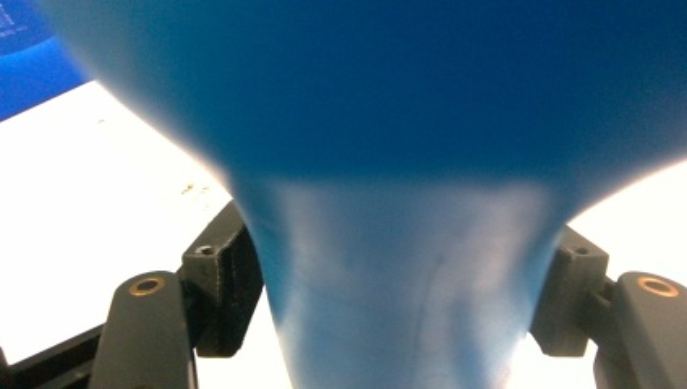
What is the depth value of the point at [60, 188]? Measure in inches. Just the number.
9.2
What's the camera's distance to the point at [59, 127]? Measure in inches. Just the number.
11.4
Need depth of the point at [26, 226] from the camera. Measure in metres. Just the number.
0.211
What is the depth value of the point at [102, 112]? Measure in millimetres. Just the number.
302
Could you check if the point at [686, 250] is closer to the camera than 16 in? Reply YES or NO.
YES.
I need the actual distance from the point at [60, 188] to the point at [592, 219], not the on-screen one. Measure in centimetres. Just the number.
32.1
